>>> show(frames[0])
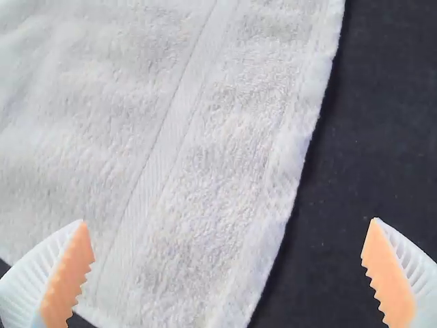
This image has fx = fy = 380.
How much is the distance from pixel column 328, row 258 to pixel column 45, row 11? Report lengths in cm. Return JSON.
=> {"answer_cm": 32.0}
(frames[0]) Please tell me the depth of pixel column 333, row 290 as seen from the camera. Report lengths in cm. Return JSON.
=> {"answer_cm": 17.9}
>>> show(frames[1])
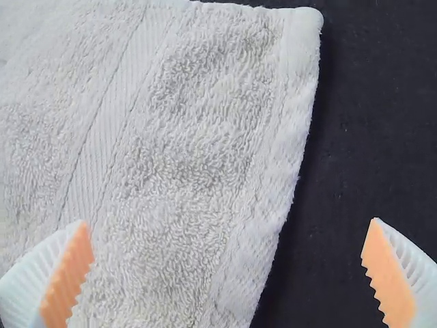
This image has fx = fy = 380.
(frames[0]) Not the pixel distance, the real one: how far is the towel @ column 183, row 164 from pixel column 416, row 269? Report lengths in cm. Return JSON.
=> {"answer_cm": 14.7}
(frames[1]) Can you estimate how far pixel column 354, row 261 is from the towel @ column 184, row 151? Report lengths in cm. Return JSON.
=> {"answer_cm": 7.9}
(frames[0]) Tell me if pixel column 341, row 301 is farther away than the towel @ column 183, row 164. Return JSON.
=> {"answer": false}
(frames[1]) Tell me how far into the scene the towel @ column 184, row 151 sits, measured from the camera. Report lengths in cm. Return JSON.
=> {"answer_cm": 14.8}
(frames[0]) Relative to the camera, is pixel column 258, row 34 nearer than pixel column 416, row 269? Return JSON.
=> {"answer": false}
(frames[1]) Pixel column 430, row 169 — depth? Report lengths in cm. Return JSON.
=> {"answer_cm": 13.1}
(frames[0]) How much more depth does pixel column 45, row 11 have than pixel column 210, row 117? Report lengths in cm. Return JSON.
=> {"answer_cm": 7.3}
